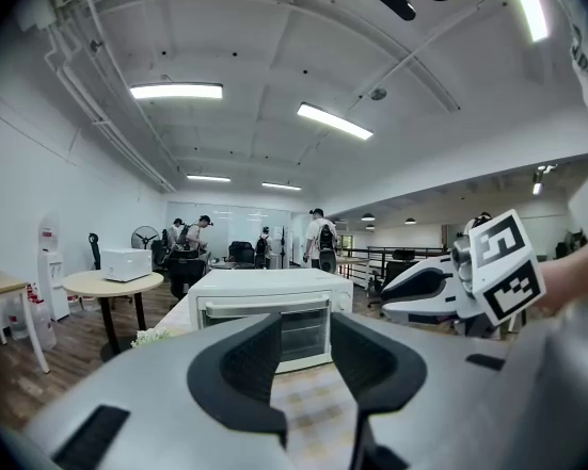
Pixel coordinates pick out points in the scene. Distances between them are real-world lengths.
* **the spot at pixel [374, 118] / the spot at pixel [313, 272] distance:** 350 cm.
* **farther from camera (the spot at pixel [283, 361] vs the spot at pixel [275, 357]):** The spot at pixel [283, 361].
* **distant one of the spot at pixel [374, 118], the spot at pixel [333, 281]:** The spot at pixel [374, 118].
* **the spot at pixel [287, 204] depth value:** 590 cm.
* **distance from the spot at pixel [275, 357] to the spot at pixel [209, 200]:** 585 cm.
